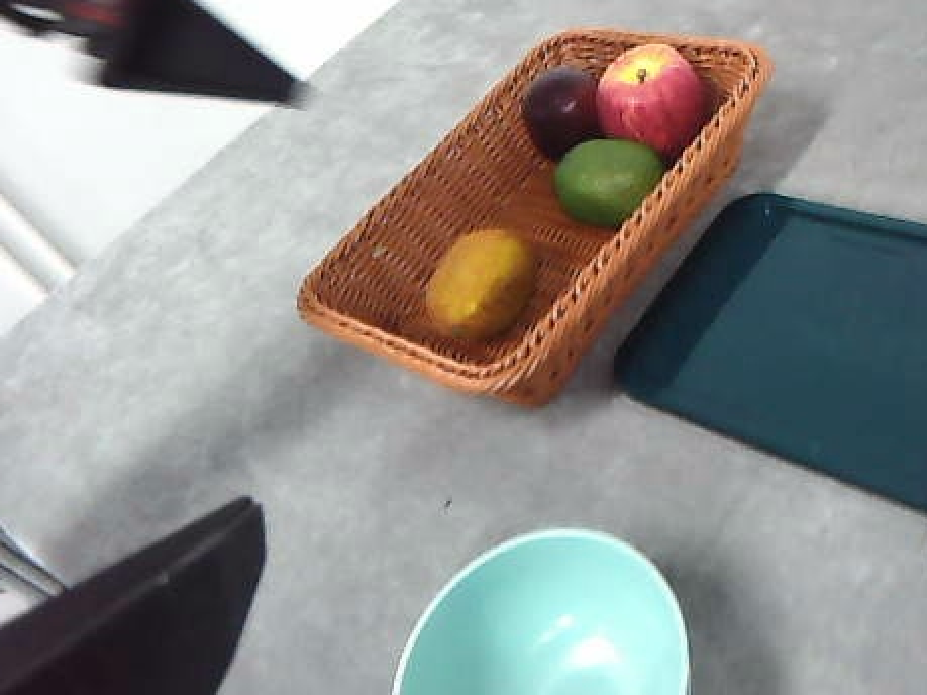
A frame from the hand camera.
Input: Relative to the hand, does the bowl located at (x=540, y=665) fall on the left or right? Tell me briefly.
Output: Should be left.
Input: Where along the depth axis is the bowl located at (x=540, y=665), counting from the camera? Tell me briefly.
Output: Around 16in.
Input: Up or down, going by the wrist camera, to point the end effector at the bowl located at (x=540, y=665)? Tell me briefly.
Output: Should be down.
Input: left or right of the jaws: the flat dark teal tray located at (x=923, y=368)
Tell me briefly.
Output: From what I can see, right.
Input: How far does the hand have to reach forward to get level with the flat dark teal tray located at (x=923, y=368)? Tell me briefly.
Output: About 12in along the axis.
